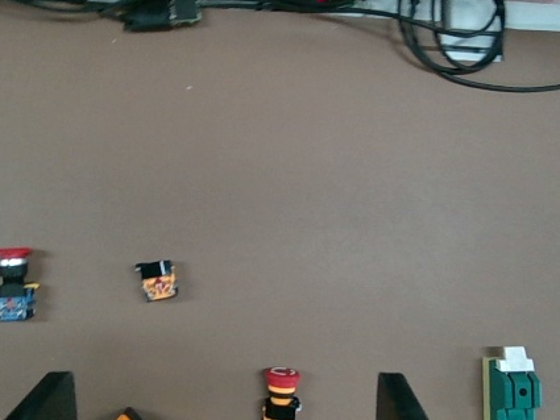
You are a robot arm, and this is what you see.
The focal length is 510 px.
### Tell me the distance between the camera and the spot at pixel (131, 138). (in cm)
58.9 cm

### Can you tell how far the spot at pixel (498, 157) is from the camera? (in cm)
62.4 cm

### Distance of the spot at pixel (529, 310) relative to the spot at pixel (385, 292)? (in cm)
17.4 cm

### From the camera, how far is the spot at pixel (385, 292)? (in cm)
59.4 cm

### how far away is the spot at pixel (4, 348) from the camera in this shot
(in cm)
55.0 cm

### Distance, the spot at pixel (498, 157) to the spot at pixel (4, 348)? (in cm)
61.3 cm

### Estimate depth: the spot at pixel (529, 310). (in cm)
60.6 cm

